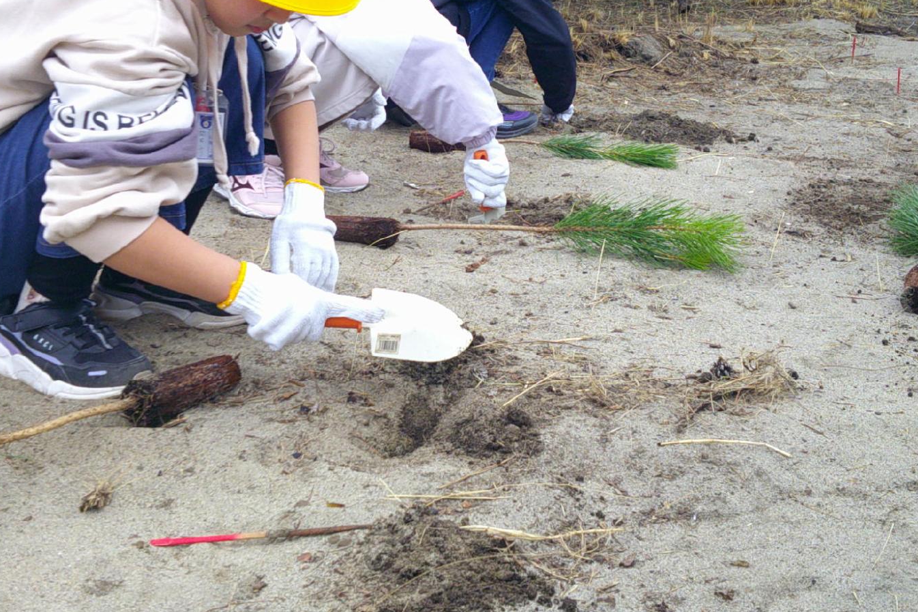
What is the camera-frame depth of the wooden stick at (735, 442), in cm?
193.9
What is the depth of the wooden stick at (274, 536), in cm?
164.6
